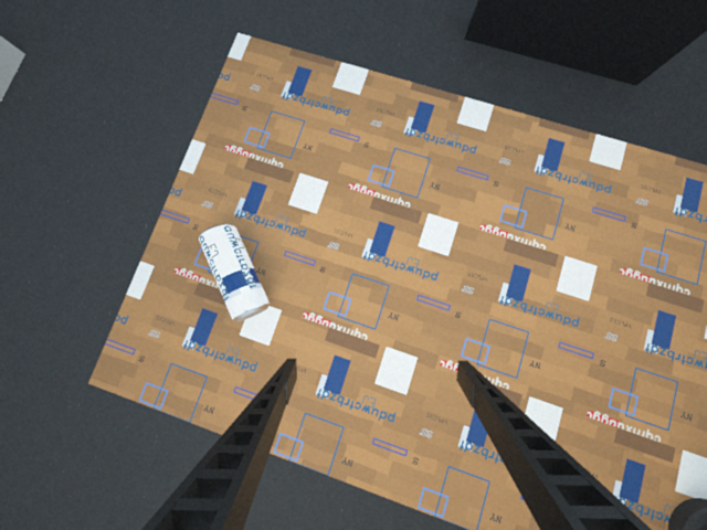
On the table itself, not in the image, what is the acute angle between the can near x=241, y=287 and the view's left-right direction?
64 deg

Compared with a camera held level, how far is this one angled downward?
83 deg

